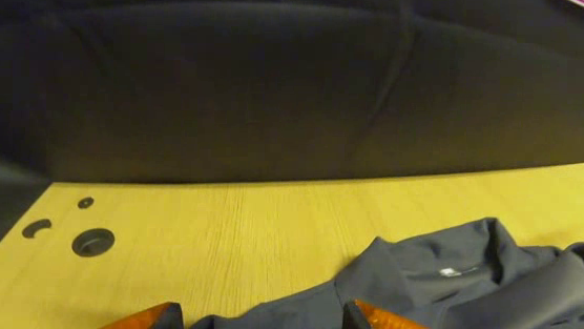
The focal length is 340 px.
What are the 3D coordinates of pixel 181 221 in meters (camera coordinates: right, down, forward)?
(-0.128, 0.076, 0.372)

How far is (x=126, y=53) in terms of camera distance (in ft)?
0.911

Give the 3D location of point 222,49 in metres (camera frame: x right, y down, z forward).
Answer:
(-0.063, -0.121, 0.291)

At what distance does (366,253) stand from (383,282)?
1.45 inches

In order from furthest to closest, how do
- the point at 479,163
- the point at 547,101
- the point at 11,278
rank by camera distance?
the point at 479,163
the point at 547,101
the point at 11,278

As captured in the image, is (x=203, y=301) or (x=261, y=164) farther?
(x=261, y=164)

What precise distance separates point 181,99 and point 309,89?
13.2cm

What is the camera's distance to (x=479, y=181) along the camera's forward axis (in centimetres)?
45.0

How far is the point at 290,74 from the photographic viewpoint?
317mm

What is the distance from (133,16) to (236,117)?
0.526 feet

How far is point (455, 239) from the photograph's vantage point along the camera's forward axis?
13.01 inches

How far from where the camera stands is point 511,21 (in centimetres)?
27.8

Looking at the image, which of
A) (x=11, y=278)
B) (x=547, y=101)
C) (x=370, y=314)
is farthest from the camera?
(x=547, y=101)

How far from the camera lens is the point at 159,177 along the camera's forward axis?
415 mm

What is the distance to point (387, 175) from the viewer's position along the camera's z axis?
0.448 metres

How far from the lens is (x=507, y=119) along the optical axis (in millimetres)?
379

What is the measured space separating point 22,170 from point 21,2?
29.2 centimetres

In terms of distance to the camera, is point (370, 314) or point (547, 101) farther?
point (547, 101)

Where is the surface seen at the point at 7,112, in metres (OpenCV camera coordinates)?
(-0.346, -0.072, 0.299)

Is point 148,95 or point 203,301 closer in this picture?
point 203,301

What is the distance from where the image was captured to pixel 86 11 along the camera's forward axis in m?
0.236

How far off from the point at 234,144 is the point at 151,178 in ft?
0.433

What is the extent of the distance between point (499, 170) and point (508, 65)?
227 millimetres
